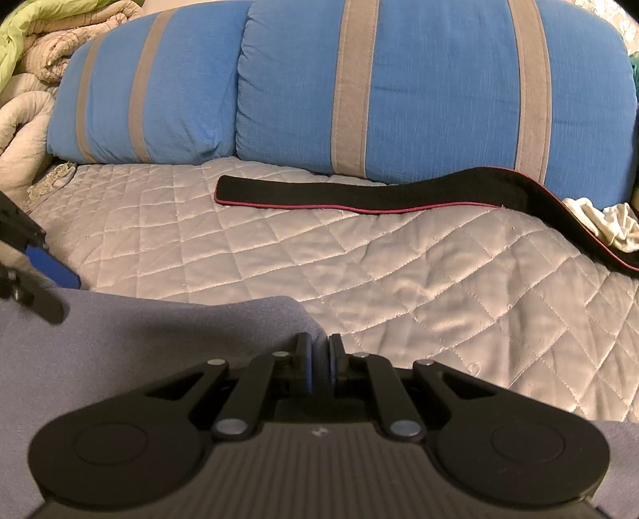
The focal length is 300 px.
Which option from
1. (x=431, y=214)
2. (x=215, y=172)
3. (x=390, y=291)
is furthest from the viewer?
(x=215, y=172)

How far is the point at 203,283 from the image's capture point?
231 millimetres

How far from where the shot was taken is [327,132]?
33.9 cm

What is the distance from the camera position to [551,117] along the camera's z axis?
224 millimetres

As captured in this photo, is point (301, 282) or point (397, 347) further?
point (301, 282)

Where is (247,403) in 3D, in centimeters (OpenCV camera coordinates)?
(-1.7, 3.1, 6.4)

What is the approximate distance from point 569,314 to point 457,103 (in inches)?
9.61

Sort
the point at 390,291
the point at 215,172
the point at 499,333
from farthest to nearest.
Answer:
the point at 215,172 → the point at 390,291 → the point at 499,333

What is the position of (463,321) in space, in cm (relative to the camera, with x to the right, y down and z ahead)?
(9.8, 3.4, 18.1)

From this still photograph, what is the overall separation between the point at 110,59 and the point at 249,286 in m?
0.61

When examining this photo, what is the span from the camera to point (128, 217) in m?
0.30

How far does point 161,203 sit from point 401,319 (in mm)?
311

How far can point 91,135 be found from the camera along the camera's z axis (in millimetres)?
454

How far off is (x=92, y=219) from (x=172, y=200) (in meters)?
0.13

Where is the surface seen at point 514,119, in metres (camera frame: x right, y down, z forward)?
(0.219, -0.169, 0.246)

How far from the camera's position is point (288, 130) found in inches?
14.10

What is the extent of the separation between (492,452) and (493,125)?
33.3 cm

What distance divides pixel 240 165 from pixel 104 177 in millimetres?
332

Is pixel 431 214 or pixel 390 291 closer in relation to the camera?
pixel 390 291

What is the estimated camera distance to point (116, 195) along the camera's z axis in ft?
1.30

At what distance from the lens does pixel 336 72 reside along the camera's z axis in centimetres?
30.1

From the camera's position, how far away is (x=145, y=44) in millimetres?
360
